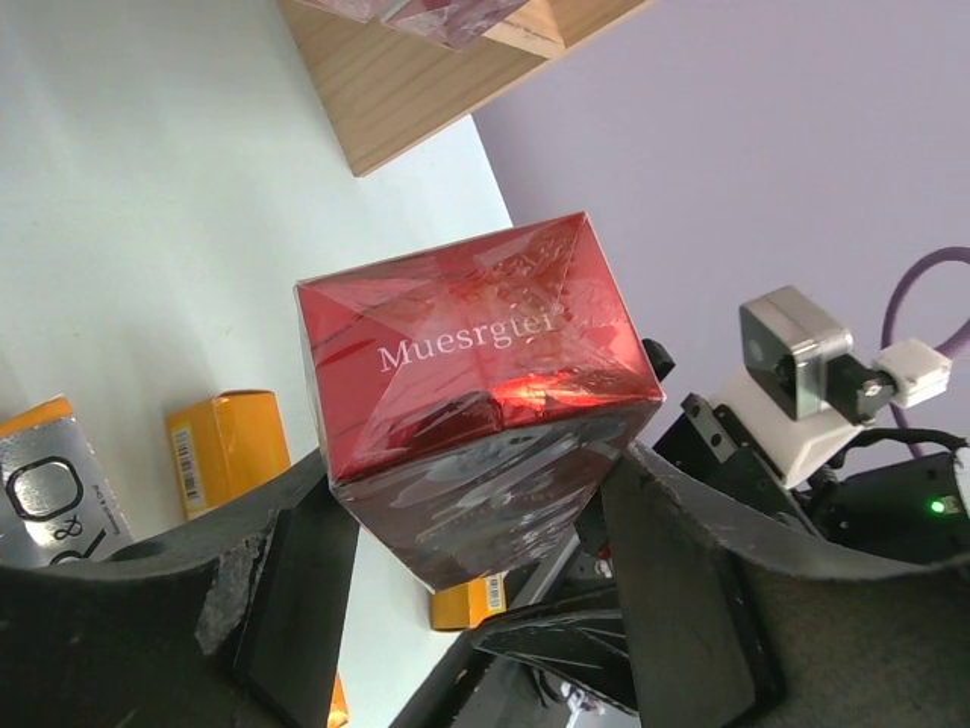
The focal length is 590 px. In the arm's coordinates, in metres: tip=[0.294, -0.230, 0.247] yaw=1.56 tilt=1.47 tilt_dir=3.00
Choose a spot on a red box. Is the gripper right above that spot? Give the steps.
Red box: at (482, 378)
Spot straight below the gripper: (62, 561)
Gap right in the picture ≈ -0.044 m, ignoring height (the point only appears right of the landing spot because of the viewpoint)
Gap up in the picture ≈ -0.012 m, ignoring height (the point only appears above the landing spot because of the viewpoint)
Picture right, in the arm's axes = (cos(yaw), sin(yaw)) = (cos(1.56), sin(1.56)) = (0.011, 1.000)
Picture up, in the arm's axes = (-sin(yaw), cos(yaw)) = (-1.000, 0.011)
Move = gap right × picture right + gap up × picture up = -0.044 × (0.011, 1.000) + (-0.012) × (-1.000, 0.011) = (0.012, -0.044) m
New position = tip + move = (0.294, -0.230) + (0.012, -0.044) = (0.306, -0.274) m
Length of the move = √(0.012² + (-0.044)²) = 0.046 m
Lined up (within 0.02 m)? 0.046 ≥ 0.02, so no
